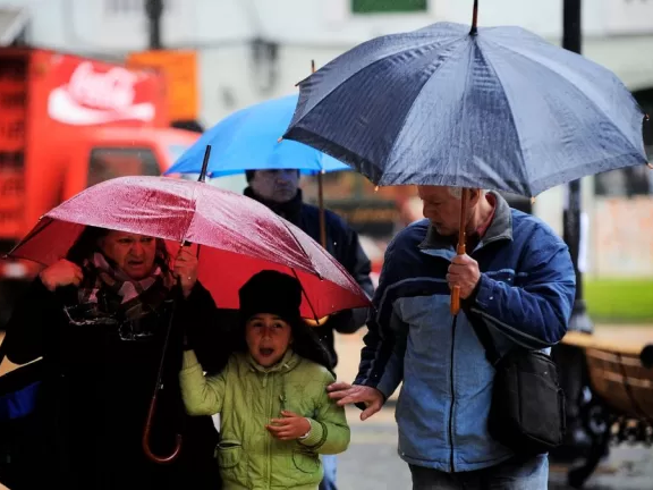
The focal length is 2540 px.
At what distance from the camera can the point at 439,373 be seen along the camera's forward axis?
7.19 meters

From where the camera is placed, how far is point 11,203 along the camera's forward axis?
91.9ft

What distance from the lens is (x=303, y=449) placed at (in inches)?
298

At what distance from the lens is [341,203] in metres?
36.4

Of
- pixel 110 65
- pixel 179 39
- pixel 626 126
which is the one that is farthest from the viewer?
pixel 179 39

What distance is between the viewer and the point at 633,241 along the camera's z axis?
1529 inches

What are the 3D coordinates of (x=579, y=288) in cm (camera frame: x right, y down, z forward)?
(152, 26, 1527)

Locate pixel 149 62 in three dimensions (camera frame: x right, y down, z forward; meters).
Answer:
(-2.49, -2.55, 35.58)

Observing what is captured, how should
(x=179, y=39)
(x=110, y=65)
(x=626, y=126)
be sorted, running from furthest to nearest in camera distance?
(x=179, y=39) > (x=110, y=65) > (x=626, y=126)

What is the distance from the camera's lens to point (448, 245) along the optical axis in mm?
7334

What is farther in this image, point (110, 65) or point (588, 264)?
point (588, 264)

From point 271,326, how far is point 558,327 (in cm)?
99

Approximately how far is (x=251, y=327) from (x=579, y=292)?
790 cm

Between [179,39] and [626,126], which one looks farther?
[179,39]

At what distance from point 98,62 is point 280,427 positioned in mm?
21913

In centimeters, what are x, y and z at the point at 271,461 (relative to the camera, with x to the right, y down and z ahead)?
(-16, 64, 748)

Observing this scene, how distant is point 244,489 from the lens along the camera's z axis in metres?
7.52

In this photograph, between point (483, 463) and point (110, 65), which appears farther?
point (110, 65)

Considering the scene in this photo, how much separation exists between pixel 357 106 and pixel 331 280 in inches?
23.9

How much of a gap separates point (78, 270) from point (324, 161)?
9.64 feet

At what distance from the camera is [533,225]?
7.43 meters

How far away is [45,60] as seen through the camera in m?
28.0

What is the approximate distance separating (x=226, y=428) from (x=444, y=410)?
782mm
